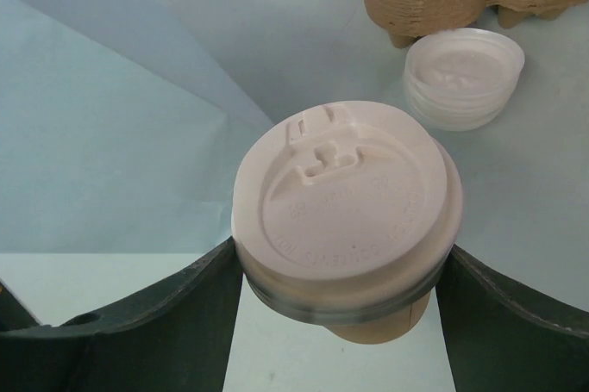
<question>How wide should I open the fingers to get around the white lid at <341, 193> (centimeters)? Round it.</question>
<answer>Roughly 8 cm.</answer>
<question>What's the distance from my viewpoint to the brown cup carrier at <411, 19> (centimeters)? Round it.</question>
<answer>Roughly 31 cm.</answer>
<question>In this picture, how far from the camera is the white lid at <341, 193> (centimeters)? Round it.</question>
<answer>Roughly 13 cm.</answer>
